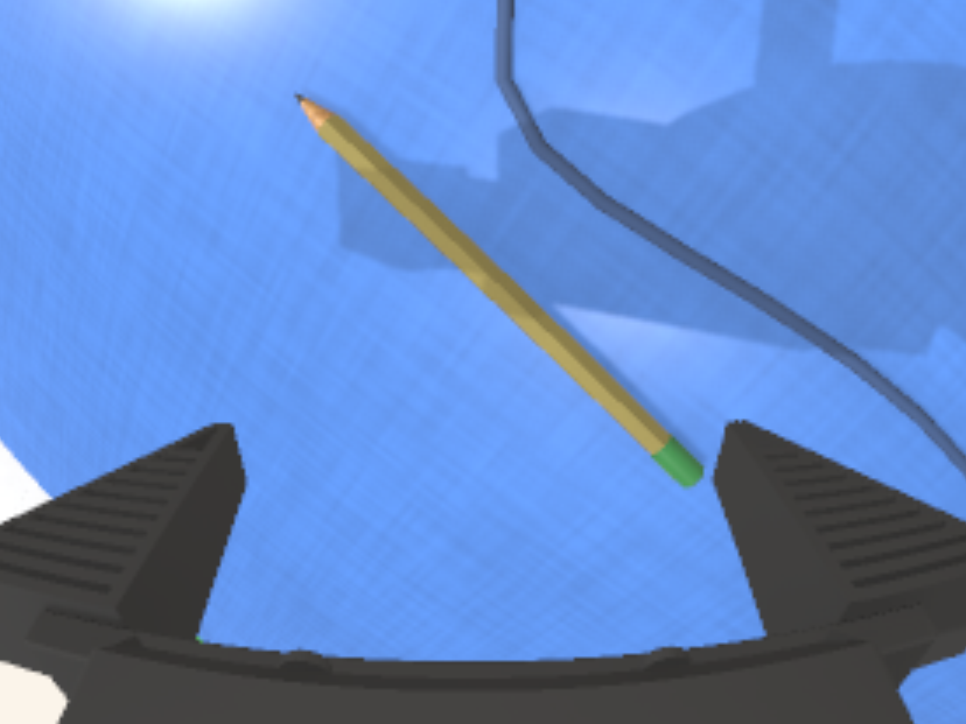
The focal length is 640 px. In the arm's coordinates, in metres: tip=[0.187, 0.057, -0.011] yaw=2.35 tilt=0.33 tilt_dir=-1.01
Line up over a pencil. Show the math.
Pencil: at (505, 295)
Going straight down, the gripper lands at: (548, 338)
Gap right in the picture ≈ -0.011 m
Gap up in the picture ≈ 0.009 m
Picture right, in the arm's axes = (cos(yaw), sin(yaw)) = (cos(2.35), sin(2.35)) = (-0.703, 0.711)
Picture up, in the arm's axes = (-sin(yaw), cos(yaw)) = (-0.711, -0.703)
Move = gap right × picture right + gap up × picture up = -0.011 × (-0.703, 0.711) + 0.009 × (-0.711, -0.703) = (0.001, -0.014) m
Goal = tip + move = (0.187, 0.057) + (0.001, -0.014) = (0.188, 0.043) m
Length of the move = √(0.001² + (-0.014)²) = 0.014 m
Lined up before the move (within 0.02 m)? 0.014 < 0.02, so yes
